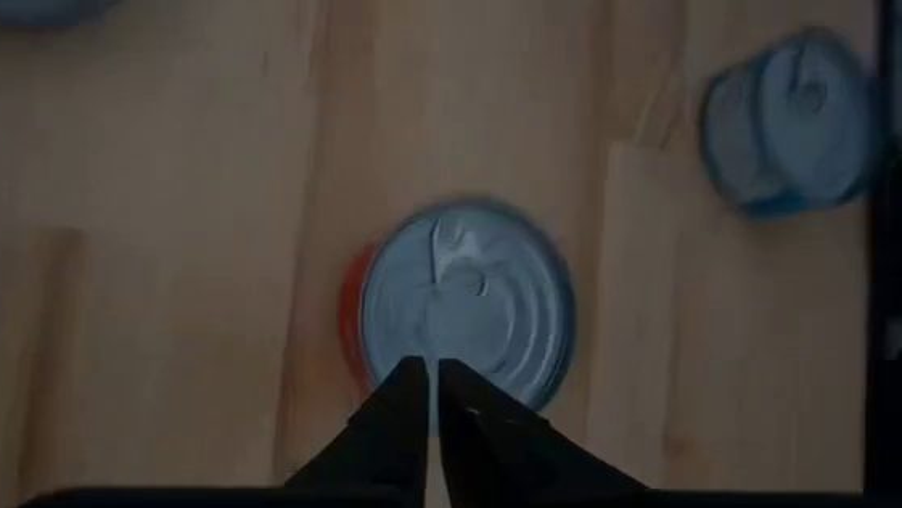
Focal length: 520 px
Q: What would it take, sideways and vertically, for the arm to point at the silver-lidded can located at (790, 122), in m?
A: right: 0.18 and up: 0.05
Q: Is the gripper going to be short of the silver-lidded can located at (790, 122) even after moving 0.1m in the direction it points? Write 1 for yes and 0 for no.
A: 1
